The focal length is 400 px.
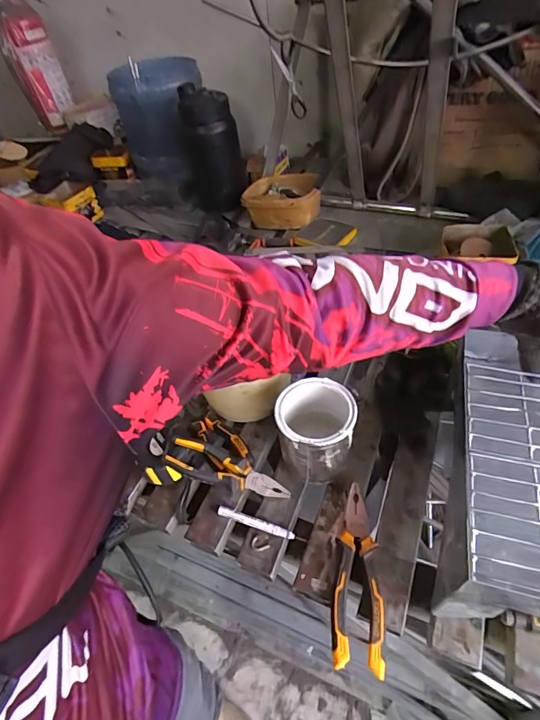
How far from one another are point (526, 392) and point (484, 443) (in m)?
0.083

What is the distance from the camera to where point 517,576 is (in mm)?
326

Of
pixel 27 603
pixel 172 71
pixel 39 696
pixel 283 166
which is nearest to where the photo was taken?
pixel 27 603

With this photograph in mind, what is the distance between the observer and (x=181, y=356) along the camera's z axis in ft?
0.866

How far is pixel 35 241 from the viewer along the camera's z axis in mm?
185

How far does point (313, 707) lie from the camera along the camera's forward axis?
41.44 inches

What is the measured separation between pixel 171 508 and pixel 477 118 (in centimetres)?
99.3

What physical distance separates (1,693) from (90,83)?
68.78 inches

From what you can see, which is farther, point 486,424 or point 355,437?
point 355,437

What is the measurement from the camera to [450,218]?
3.019 feet

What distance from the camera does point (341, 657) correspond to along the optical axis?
0.410 metres

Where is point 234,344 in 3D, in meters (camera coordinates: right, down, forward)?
(-0.025, -0.011, 0.277)

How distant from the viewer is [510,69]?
761 mm

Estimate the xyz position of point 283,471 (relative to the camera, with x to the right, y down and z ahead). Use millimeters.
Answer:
(19, 158, 571)

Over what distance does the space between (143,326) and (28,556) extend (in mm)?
131

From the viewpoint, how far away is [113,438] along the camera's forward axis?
0.244 m

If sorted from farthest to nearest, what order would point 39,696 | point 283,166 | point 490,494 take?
point 283,166
point 490,494
point 39,696

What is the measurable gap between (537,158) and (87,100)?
146.4 centimetres

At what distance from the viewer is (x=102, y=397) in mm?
226

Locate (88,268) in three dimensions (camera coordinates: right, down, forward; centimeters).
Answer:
(-9.3, -4.7, 20.7)

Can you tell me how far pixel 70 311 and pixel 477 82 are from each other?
925 mm

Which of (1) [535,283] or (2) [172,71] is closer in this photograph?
(1) [535,283]

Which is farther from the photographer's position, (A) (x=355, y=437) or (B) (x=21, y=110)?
(B) (x=21, y=110)
